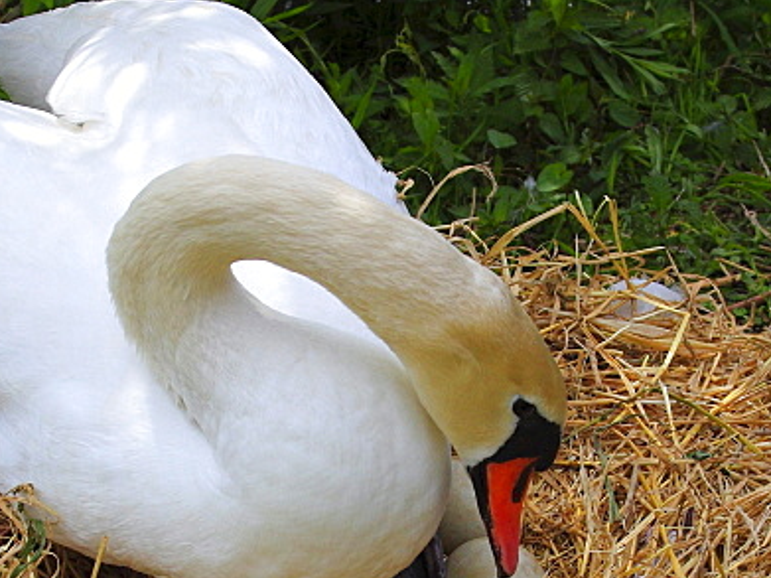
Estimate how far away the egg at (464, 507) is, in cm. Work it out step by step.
Edge pixels: (452, 462), (475, 540)
Actual size: about 12.3 cm
Size in the image = sqrt((475 - 452)^2 + (540 - 462)^2) = 81 px
Focal length: about 1780 px
Distance = focal length * actual size / size in the image = 1780 * 12.3 / 81 = 270.3 cm
